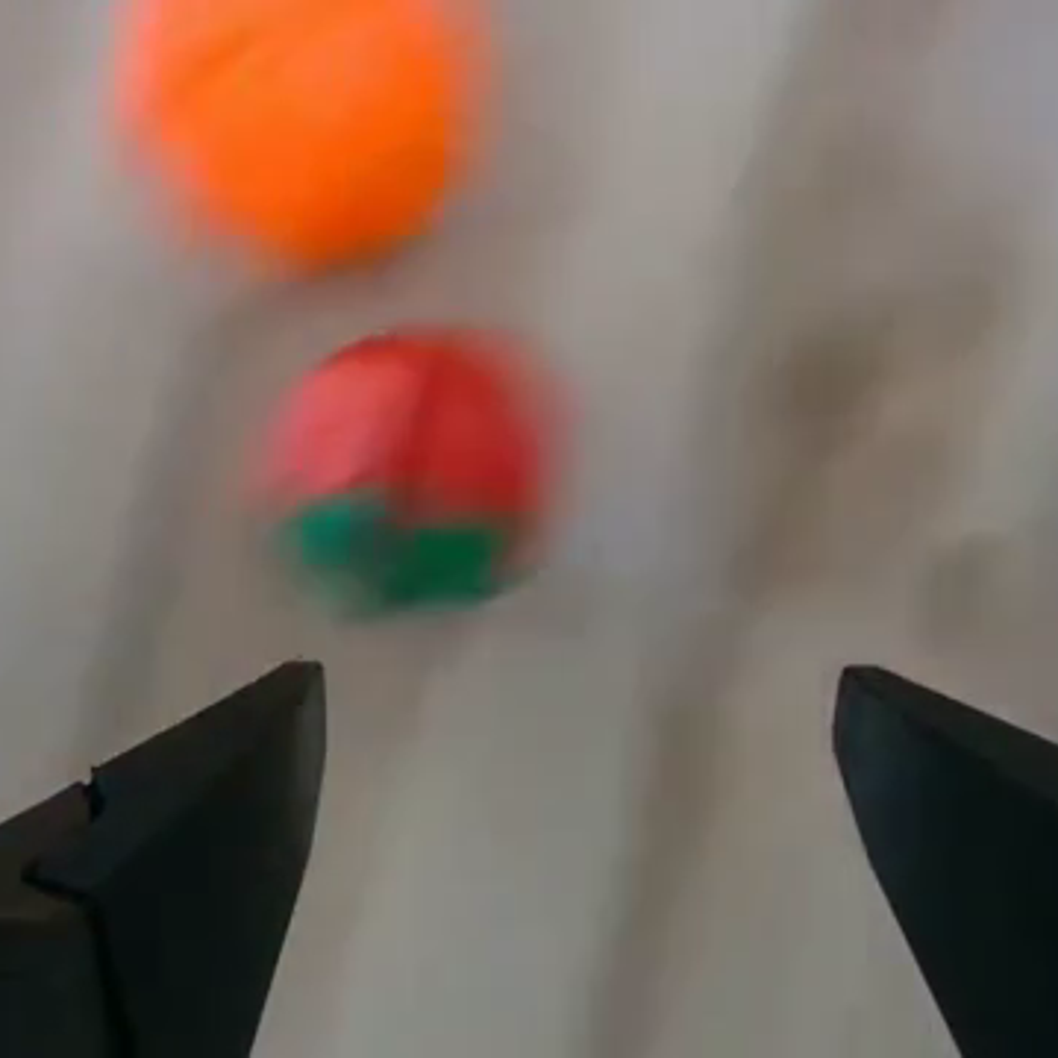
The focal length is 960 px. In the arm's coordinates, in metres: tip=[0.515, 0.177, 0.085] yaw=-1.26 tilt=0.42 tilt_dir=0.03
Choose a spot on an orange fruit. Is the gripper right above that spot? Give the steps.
Orange fruit: at (301, 121)
Spot straight below the gripper: (514, 663)
Error right in the picture ≈ -0.035 m
Error up in the picture ≈ 0.077 m
Picture right, in the arm's axes = (cos(yaw), sin(yaw)) = (cos(-1.26), sin(-1.26)) = (0.306, -0.952)
Picture up, in the arm's axes = (-sin(yaw), cos(yaw)) = (0.952, 0.306)
Move = error right × picture right + error up × picture up = -0.035 × (0.306, -0.952) + 0.077 × (0.952, 0.306) = (0.063, 0.057) m
Target = tip + move = (0.515, 0.177) + (0.063, 0.057) = (0.578, 0.234) m
Distance to move = √(0.063² + 0.057²) = 0.085 m
Lined up (within 0.02 m)? 0.085 ≥ 0.02, so no
